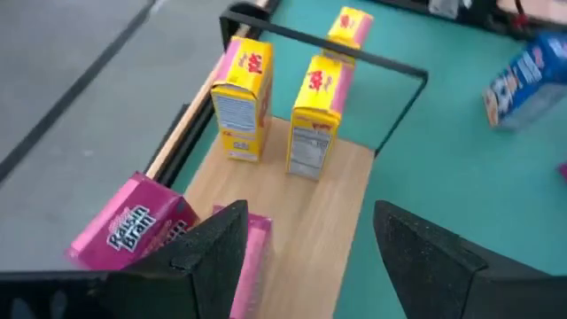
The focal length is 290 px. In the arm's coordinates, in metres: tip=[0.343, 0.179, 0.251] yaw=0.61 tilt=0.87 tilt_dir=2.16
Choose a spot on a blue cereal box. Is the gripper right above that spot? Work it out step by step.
Blue cereal box: pixel (526, 89)
Where the gripper would land: (293, 284)
Error right in the image: about 0.318 m
Error up in the image: about 0.237 m
Image right, in the arm's axes = (cos(yaw), sin(yaw)) = (cos(0.61), sin(0.61)) = (0.820, 0.573)
Image up, in the arm's axes = (-sin(yaw), cos(yaw)) = (-0.573, 0.820)
Move = error right * image right + error up * image up = 0.318 * (0.820, 0.573) + 0.237 * (-0.573, 0.820) = (0.125, 0.377) m
New position = tip + move = (0.343, 0.179) + (0.125, 0.377) = (0.468, 0.556) m
Length of the move = sqrt(0.125^2 + 0.377^2) = 0.397 m
Lined up (within 0.02 m)? 0.397 >= 0.02, so no
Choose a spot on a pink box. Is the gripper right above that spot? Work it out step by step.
Pink box: pixel (146, 216)
Where the gripper would land: (293, 284)
Error right in the image: about -0.102 m
Error up in the image: about 0.026 m
Image right, in the arm's axes = (cos(yaw), sin(yaw)) = (cos(0.61), sin(0.61)) = (0.820, 0.573)
Image up, in the arm's axes = (-sin(yaw), cos(yaw)) = (-0.573, 0.820)
Move = error right * image right + error up * image up = -0.102 * (0.820, 0.573) + 0.026 * (-0.573, 0.820) = (-0.099, -0.037) m
New position = tip + move = (0.343, 0.179) + (-0.099, -0.037) = (0.244, 0.142) m
Length of the move = sqrt((-0.099)^2 + (-0.037)^2) = 0.106 m
Lined up (within 0.02 m)? 0.106 >= 0.02, so no
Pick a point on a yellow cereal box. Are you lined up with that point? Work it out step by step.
Yellow cereal box: pixel (349, 30)
Where the gripper would land: (293, 284)
Error right in the image: about 0.071 m
Error up in the image: about 0.280 m
Image right, in the arm's axes = (cos(yaw), sin(yaw)) = (cos(0.61), sin(0.61)) = (0.820, 0.573)
Image up, in the arm's axes = (-sin(yaw), cos(yaw)) = (-0.573, 0.820)
Move = error right * image right + error up * image up = 0.071 * (0.820, 0.573) + 0.280 * (-0.573, 0.820) = (-0.102, 0.270) m
New position = tip + move = (0.343, 0.179) + (-0.102, 0.270) = (0.241, 0.449) m
Length of the move = sqrt((-0.102)^2 + 0.270^2) = 0.289 m
Lined up (within 0.02 m)? 0.289 >= 0.02, so no
